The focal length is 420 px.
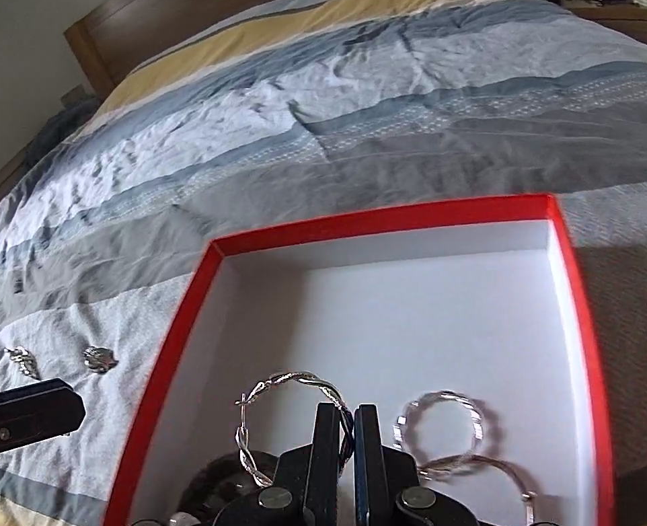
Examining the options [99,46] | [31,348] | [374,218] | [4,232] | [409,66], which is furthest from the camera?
[99,46]

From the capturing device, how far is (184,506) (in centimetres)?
17.1

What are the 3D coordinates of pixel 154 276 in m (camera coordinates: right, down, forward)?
(-0.149, 0.009, 0.345)

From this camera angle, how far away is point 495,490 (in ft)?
0.449

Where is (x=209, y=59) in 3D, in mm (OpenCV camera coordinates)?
(-362, -648, 1167)

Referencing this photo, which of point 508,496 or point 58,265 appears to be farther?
point 58,265

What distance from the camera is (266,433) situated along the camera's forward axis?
193 mm

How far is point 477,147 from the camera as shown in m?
0.313

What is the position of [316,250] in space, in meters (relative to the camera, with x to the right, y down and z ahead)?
(-0.004, -0.007, 0.248)

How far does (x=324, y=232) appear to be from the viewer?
238 mm

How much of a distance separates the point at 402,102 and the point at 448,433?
38.7 centimetres

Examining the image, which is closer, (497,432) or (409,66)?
(497,432)

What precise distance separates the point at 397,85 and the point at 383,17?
657 millimetres

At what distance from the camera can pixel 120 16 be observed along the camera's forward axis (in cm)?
145.7

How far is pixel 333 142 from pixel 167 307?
234mm

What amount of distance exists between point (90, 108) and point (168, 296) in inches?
74.22

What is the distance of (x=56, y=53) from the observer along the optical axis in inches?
61.19

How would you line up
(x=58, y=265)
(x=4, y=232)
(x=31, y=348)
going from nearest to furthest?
(x=31, y=348), (x=58, y=265), (x=4, y=232)

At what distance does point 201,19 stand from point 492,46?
4.521ft

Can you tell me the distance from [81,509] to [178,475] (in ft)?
0.282

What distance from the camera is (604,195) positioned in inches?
8.83

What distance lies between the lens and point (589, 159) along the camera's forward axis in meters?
0.257
